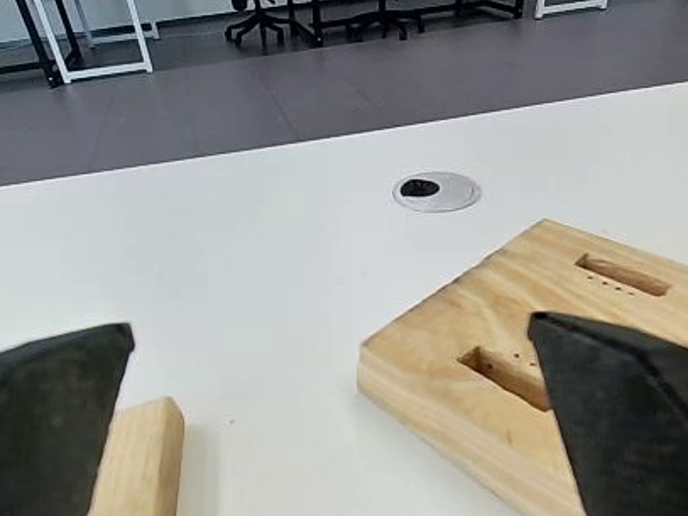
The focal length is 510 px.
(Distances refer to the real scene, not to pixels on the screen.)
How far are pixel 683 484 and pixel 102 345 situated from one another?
0.085 m

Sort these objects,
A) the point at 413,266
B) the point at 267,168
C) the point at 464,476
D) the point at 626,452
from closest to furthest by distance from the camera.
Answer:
the point at 626,452 → the point at 464,476 → the point at 413,266 → the point at 267,168

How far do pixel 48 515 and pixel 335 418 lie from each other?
5.81 inches

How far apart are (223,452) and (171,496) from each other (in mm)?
27

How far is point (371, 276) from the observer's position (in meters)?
0.291

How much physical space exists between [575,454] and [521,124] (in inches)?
16.49

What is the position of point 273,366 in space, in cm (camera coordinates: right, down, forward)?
(-3.3, 5.0, 23.1)

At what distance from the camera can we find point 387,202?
0.362m

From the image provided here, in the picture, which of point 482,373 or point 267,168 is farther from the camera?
point 267,168

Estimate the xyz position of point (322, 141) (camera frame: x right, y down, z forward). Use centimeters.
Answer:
(-2.0, -9.9, 45.0)

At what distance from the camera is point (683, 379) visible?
65mm

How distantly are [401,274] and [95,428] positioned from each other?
226 millimetres

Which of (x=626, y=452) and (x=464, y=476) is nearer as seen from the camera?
(x=626, y=452)

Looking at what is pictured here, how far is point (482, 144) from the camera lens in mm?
431

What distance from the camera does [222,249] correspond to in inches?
12.57

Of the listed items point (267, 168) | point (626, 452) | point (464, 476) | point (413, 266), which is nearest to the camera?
point (626, 452)

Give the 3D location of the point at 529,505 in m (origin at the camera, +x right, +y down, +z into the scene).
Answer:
(0.060, 0.081, 0.165)

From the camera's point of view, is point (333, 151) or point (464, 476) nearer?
point (464, 476)

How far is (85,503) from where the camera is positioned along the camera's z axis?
0.074 metres

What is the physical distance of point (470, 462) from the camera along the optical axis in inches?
7.02

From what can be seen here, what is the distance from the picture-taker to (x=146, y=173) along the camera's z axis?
1.364 feet

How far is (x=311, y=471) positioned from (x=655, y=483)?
140 millimetres

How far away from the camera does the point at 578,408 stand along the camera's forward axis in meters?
0.083
